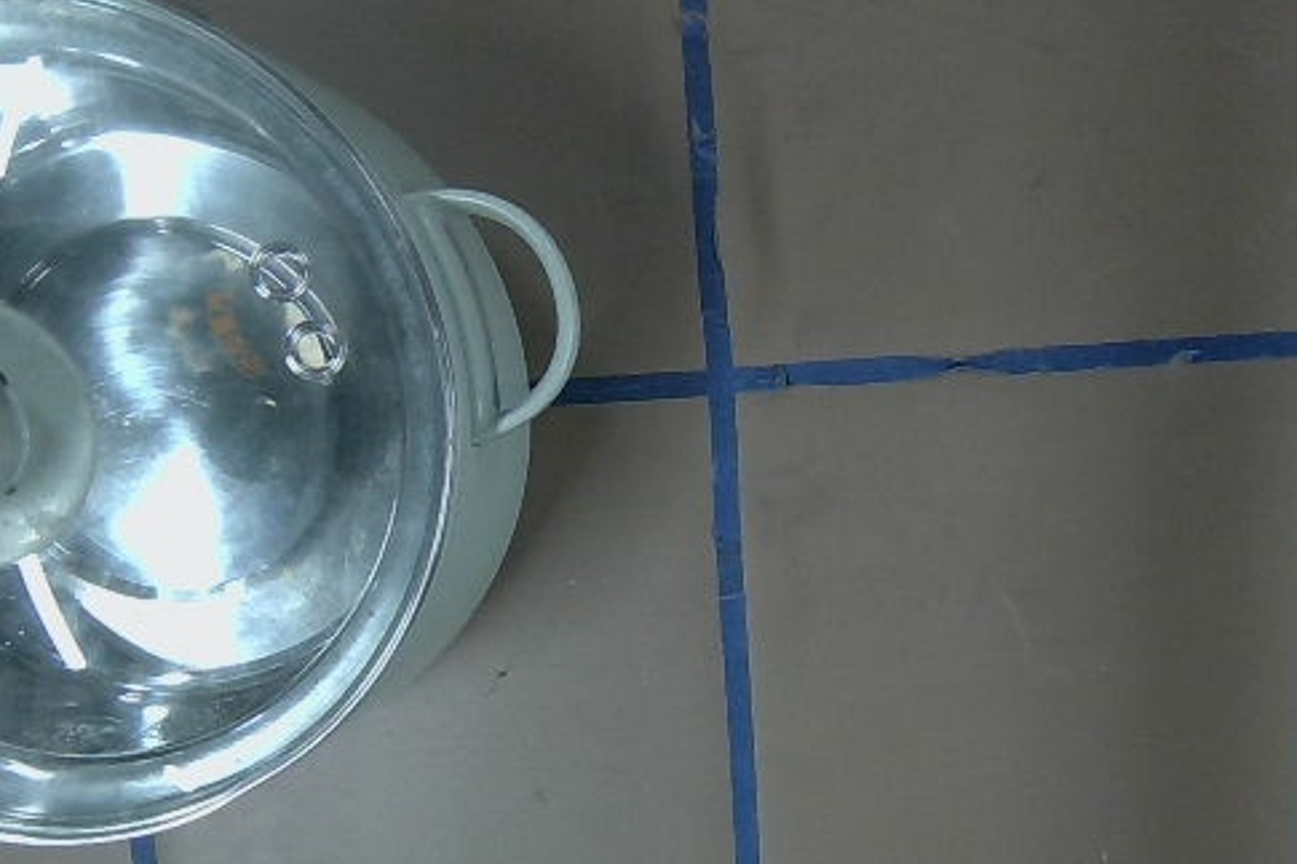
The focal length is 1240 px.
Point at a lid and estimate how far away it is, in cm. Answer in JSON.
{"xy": [164, 375], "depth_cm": 42.2}
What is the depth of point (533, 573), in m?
0.485
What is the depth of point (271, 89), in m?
0.329
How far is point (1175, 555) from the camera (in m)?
0.484
